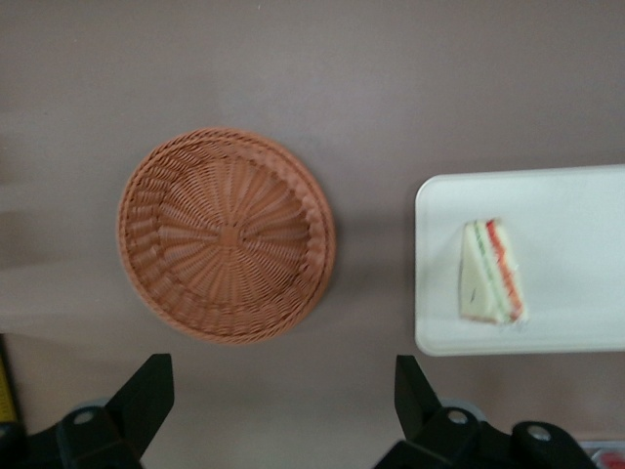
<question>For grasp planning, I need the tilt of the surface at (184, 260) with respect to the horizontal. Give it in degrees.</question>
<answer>2 degrees</answer>
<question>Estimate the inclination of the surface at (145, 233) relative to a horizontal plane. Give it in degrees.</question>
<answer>55 degrees</answer>
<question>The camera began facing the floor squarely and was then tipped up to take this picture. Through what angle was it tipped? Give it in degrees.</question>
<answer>12 degrees</answer>
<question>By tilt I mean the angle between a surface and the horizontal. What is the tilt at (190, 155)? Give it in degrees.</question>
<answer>57 degrees</answer>
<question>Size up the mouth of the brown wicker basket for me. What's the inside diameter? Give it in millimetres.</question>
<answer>275 millimetres</answer>
